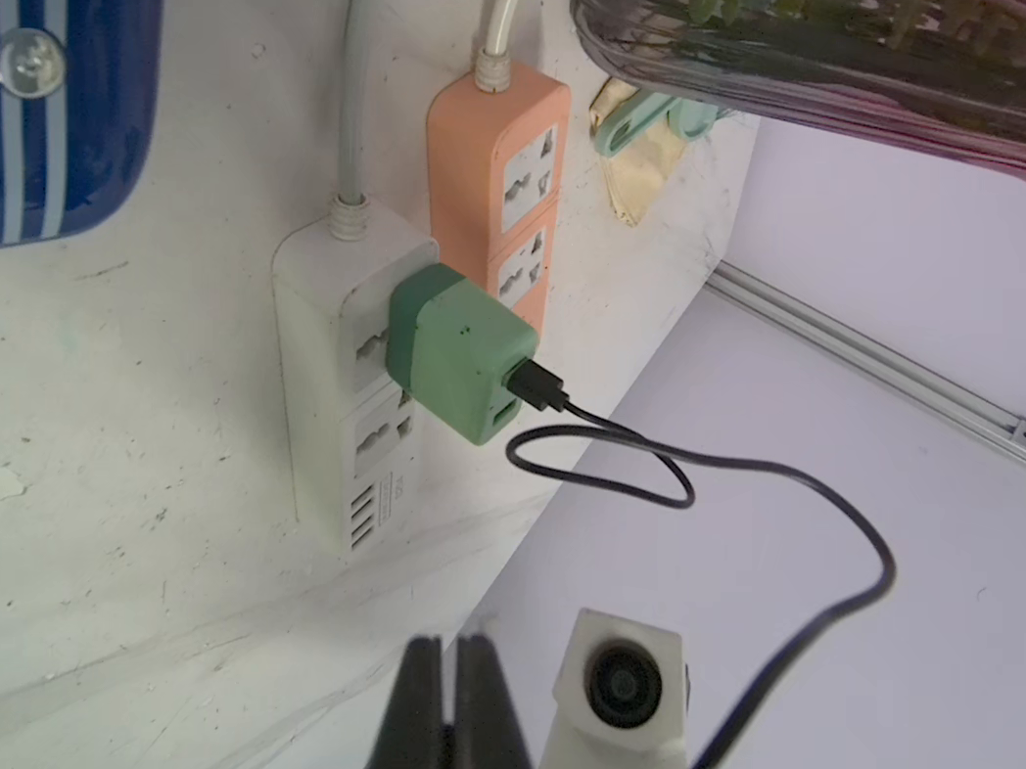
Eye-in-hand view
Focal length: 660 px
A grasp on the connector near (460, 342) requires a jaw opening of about 5.1cm.
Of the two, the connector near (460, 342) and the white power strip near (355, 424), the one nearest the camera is the connector.
